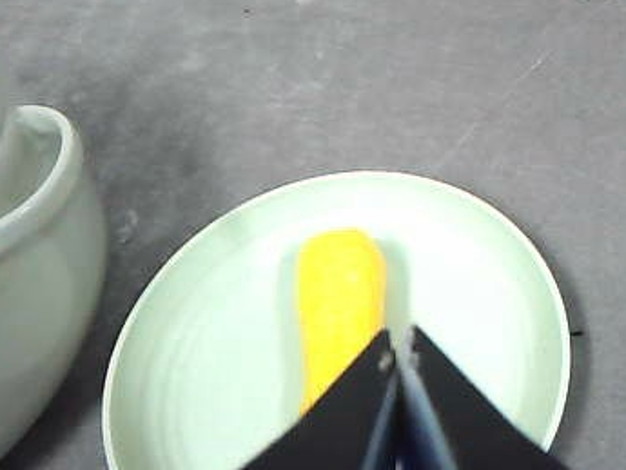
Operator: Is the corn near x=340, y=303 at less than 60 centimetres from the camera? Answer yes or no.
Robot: yes
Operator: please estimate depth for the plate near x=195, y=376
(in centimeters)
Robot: About 38.4 centimetres from the camera.
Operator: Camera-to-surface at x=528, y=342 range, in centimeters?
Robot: About 34.8 centimetres.
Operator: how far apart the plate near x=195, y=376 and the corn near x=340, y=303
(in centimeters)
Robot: Roughly 8.2 centimetres.
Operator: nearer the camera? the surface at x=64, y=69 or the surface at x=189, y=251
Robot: The nearer one is the surface at x=189, y=251.
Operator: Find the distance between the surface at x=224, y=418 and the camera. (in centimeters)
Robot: Estimated at 36.9 centimetres.
